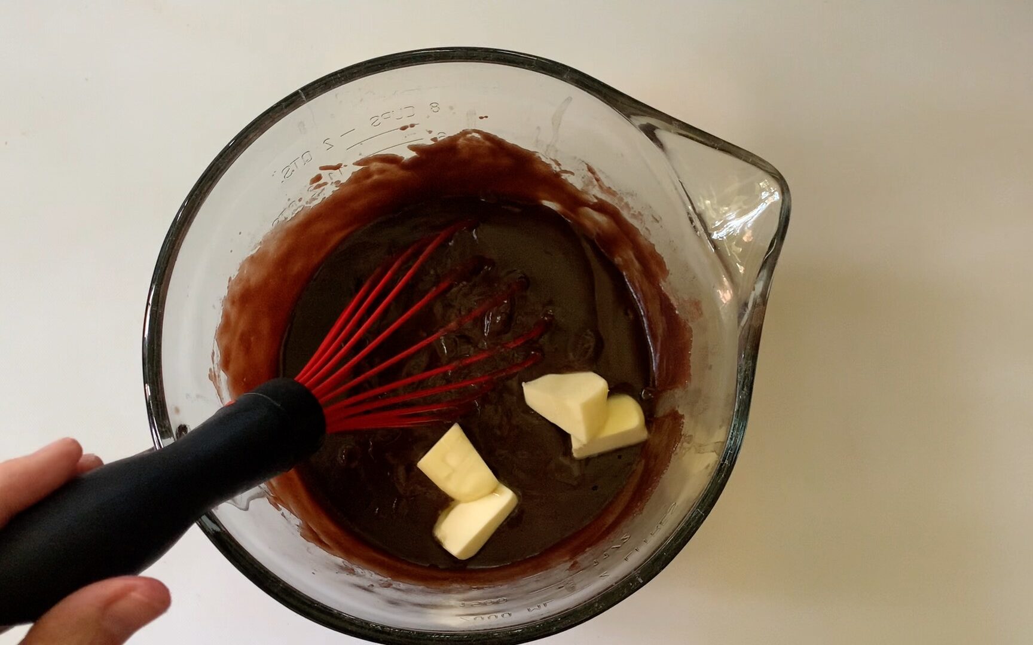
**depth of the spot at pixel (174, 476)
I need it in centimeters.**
22.0

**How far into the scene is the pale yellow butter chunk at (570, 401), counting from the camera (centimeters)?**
29.4

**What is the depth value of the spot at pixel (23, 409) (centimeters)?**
32.7

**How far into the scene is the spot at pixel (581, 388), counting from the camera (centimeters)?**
29.7

